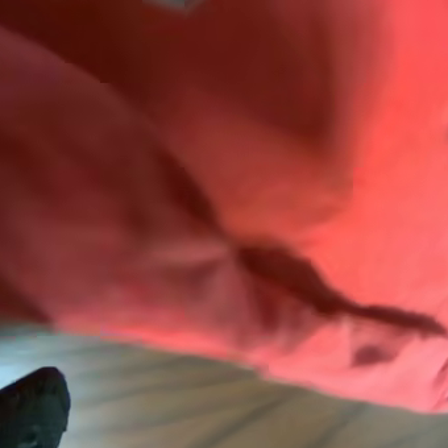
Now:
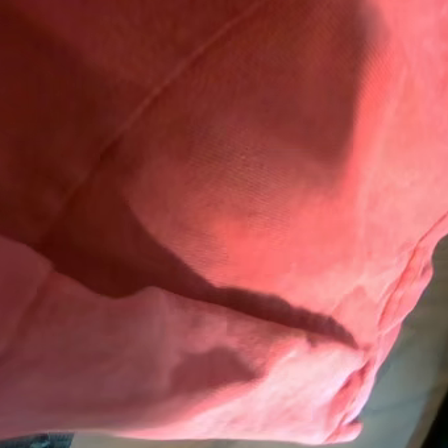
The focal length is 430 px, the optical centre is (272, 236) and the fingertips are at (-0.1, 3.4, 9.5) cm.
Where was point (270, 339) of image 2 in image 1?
[396, 336]
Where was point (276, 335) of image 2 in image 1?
[399, 333]
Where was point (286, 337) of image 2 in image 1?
[405, 334]
